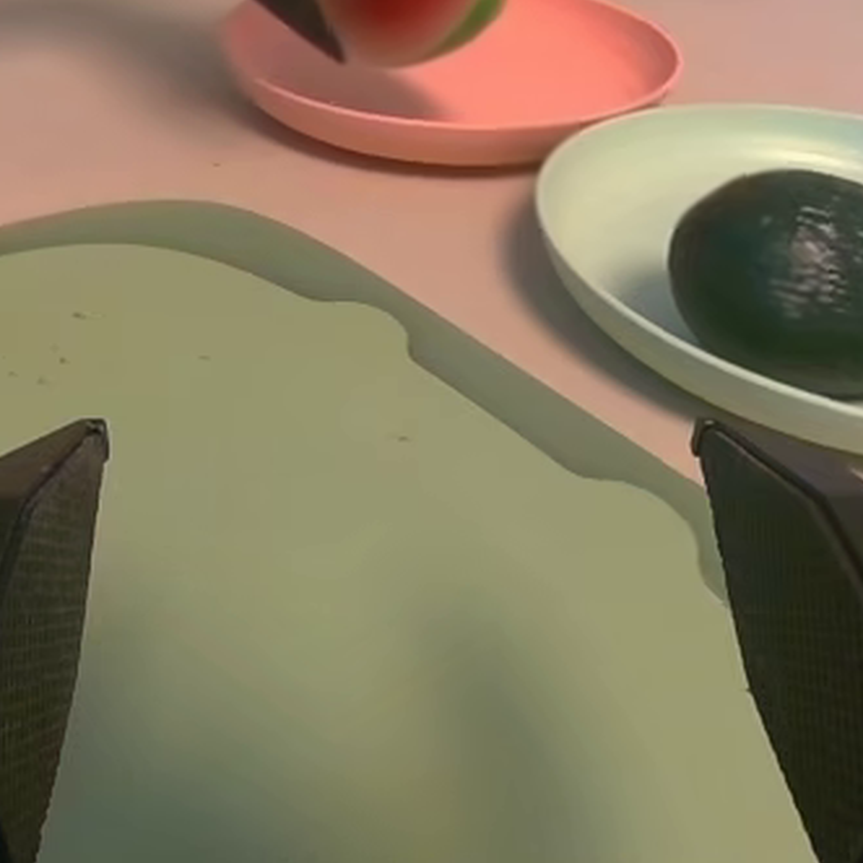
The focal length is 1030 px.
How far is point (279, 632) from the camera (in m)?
0.21
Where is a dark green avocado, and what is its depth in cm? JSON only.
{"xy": [812, 279], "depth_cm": 25.2}
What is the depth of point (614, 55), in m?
0.44
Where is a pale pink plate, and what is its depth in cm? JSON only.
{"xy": [570, 58], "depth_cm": 44.8}
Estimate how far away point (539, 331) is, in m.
0.30
